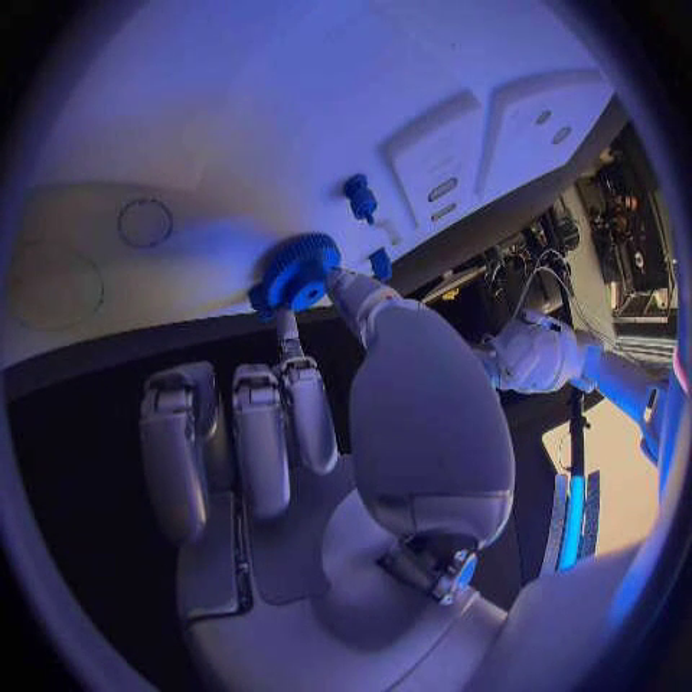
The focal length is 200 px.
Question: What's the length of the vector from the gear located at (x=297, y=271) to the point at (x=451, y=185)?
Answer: Somewhere around 4.8 inches.

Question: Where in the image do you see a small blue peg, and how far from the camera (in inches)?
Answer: (x=362, y=196), 3.6 inches

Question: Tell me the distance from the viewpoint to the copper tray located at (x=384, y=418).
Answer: I can't see the copper tray here.

